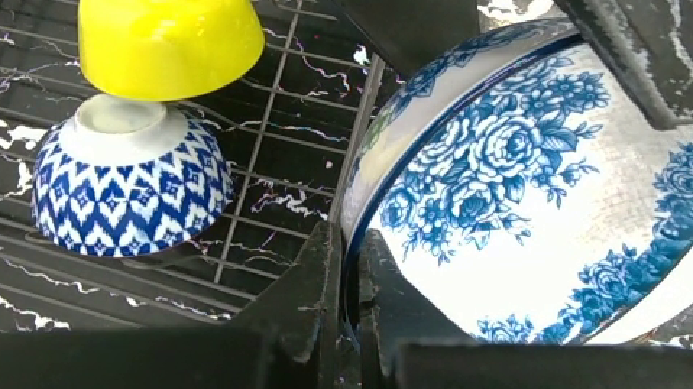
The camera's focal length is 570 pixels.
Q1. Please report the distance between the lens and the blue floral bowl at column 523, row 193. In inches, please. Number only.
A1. 6.9

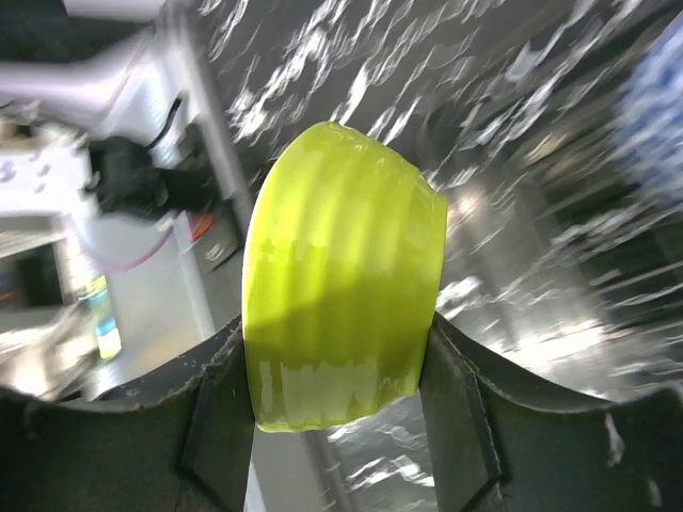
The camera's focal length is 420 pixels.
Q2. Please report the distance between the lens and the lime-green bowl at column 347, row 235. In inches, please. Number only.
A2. 4.1

